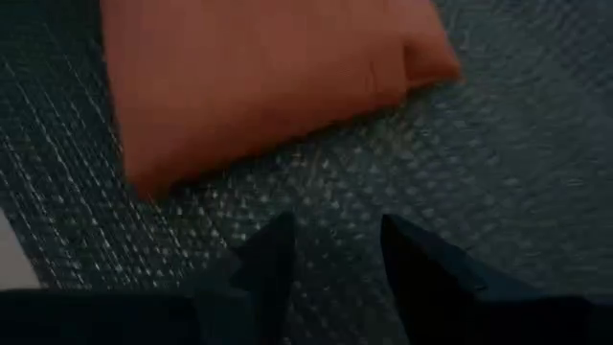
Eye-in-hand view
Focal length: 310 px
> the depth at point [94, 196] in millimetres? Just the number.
123
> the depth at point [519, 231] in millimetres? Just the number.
120
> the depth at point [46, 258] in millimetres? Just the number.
116
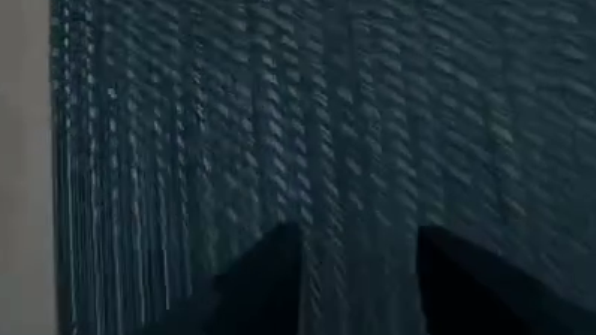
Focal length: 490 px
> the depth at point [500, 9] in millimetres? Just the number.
143
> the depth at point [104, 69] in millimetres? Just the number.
156
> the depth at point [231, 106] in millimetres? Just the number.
147
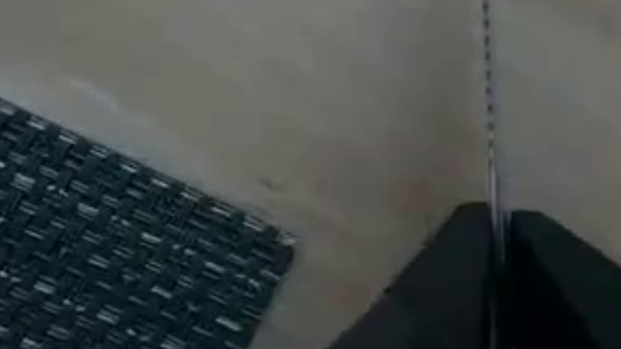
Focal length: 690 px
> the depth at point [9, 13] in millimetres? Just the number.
103
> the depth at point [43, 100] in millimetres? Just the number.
104
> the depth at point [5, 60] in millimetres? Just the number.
104
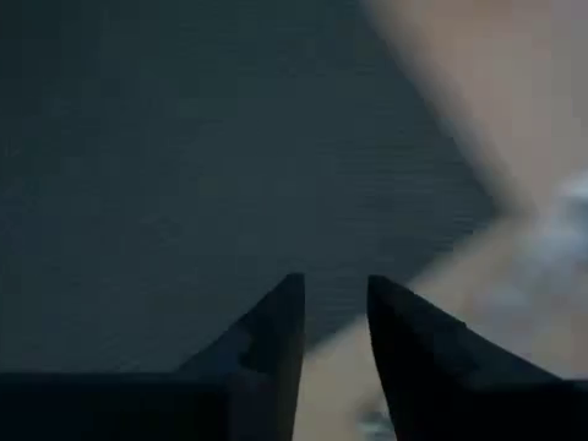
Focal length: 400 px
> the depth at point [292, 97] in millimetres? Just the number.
245
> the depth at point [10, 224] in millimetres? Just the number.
223
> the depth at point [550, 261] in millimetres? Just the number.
239
